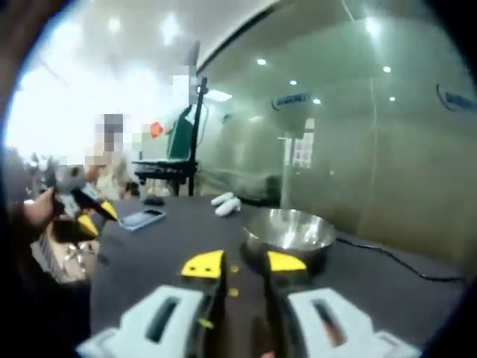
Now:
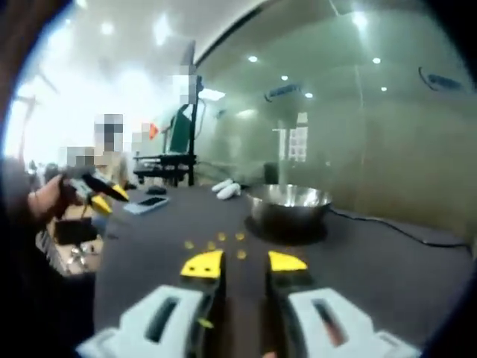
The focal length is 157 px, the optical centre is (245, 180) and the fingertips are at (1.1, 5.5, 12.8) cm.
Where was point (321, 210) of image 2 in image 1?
[323, 249]
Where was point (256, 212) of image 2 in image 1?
[252, 248]
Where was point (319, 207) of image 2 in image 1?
[320, 248]
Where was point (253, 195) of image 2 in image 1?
[250, 227]
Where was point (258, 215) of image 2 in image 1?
[254, 246]
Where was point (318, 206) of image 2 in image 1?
[319, 248]
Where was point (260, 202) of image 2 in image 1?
[256, 239]
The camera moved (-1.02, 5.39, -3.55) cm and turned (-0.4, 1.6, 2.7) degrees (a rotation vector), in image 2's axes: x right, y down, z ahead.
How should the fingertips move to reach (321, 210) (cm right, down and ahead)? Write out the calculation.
Same point in image 1: (323, 249)
Lens distortion: too large to triangulate
Estimated depth ≈ 26.3 cm
Right of the camera ≈ 14.1 cm
Down from the camera ≈ 5.6 cm
Offset = (right, down, depth) - fingertips = (14.1, 5.6, 26.3) - (1.1, 5.5, 12.8) = (13.0, 0.1, 13.5) cm
If I closed now, would that point be between the fingertips? no
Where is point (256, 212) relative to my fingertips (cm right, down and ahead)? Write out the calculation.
Same point in image 1: (252, 248)
Lens distortion: too large to triangulate
Estimated depth ≈ 30.4 cm
Right of the camera ≈ 2.2 cm
Down from the camera ≈ 6.4 cm
Offset = (right, down, depth) - fingertips = (2.2, 6.4, 30.4) - (1.1, 5.5, 12.8) = (1.1, 0.9, 17.6) cm
If I closed now, would that point be between the fingertips? no
